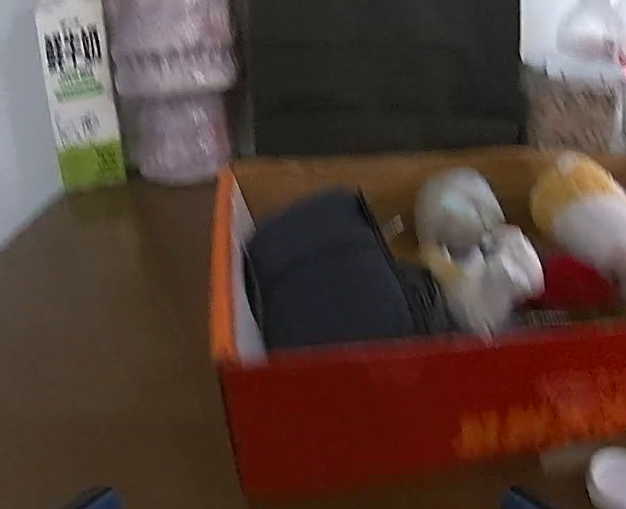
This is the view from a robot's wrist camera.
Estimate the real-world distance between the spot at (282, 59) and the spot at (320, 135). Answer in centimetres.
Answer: My estimate is 8.3 centimeters.
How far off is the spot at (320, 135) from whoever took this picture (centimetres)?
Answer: Maybe 57.2 centimeters.
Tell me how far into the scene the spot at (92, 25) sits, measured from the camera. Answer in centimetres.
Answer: 55.2 centimeters.
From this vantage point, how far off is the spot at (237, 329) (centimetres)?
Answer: I'd estimate 22.6 centimeters.
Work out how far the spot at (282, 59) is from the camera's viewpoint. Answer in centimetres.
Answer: I'd estimate 54.7 centimeters.
